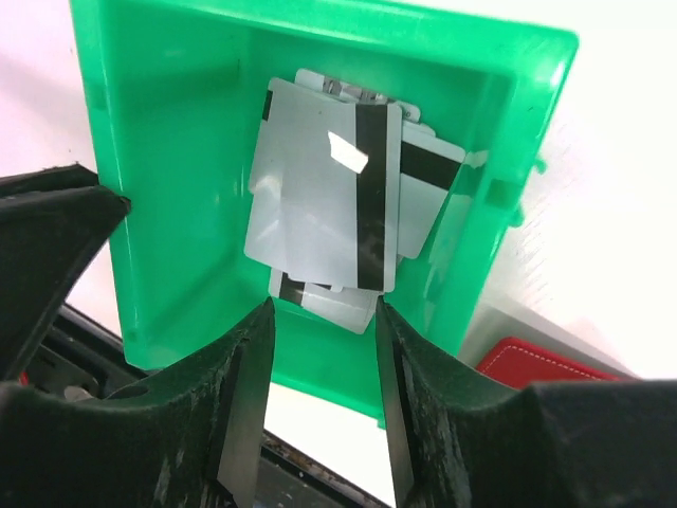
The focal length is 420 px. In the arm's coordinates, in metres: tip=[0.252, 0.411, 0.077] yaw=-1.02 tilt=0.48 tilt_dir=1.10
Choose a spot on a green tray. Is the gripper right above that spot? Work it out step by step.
Green tray: pixel (177, 71)
Going straight down, the gripper lands at: (356, 252)
Gap right in the picture ≈ -0.051 m
Gap up in the picture ≈ 0.079 m
Picture right, in the arm's axes = (cos(yaw), sin(yaw)) = (cos(-1.02), sin(-1.02)) = (0.523, -0.852)
Picture up, in the arm's axes = (-sin(yaw), cos(yaw)) = (0.852, 0.523)
Move = gap right × picture right + gap up × picture up = -0.051 × (0.523, -0.852) + 0.079 × (0.852, 0.523) = (0.041, 0.085) m
Target = tip + move = (0.252, 0.411) + (0.041, 0.085) = (0.293, 0.496) m
Distance to move = √(0.041² + 0.085²) = 0.094 m
Lined up (within 0.02 m)? 0.094 ≥ 0.02, so no
